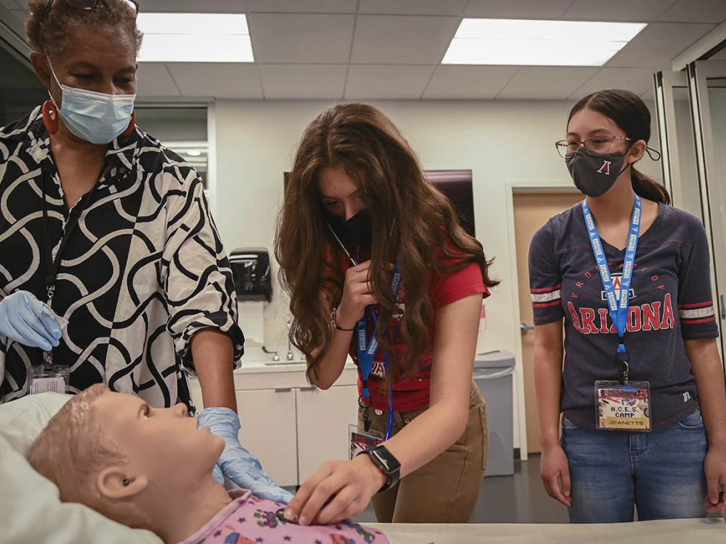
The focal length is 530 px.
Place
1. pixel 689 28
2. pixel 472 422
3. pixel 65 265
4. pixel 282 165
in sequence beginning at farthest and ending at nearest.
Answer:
pixel 282 165, pixel 689 28, pixel 472 422, pixel 65 265

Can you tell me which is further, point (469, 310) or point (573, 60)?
point (573, 60)

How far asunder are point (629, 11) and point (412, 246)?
3.07m

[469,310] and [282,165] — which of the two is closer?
[469,310]

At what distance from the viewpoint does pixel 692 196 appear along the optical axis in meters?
3.96

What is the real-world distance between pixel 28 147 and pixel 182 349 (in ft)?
1.98

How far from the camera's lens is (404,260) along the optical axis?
118 cm

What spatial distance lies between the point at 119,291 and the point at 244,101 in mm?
3519

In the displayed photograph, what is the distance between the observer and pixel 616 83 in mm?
4292

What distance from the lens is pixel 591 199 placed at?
165 cm

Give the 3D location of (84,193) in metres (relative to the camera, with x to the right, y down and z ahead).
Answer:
(-0.63, -0.18, 1.20)

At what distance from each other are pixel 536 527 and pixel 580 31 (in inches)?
130

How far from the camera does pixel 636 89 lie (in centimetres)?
448

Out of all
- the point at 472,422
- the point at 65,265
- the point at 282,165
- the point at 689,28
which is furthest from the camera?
the point at 282,165

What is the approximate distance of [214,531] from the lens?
0.86 metres

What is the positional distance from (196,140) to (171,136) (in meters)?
0.21

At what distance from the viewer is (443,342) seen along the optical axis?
3.84 ft

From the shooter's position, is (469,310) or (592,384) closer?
(469,310)

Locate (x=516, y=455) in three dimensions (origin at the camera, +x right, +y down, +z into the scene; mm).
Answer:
(1222, 1463, 4290)

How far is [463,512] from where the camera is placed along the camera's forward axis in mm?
1346

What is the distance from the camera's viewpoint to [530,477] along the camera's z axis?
12.7ft

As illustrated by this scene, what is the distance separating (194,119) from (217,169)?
0.49m

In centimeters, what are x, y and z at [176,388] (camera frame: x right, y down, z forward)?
(-43, 27, 123)
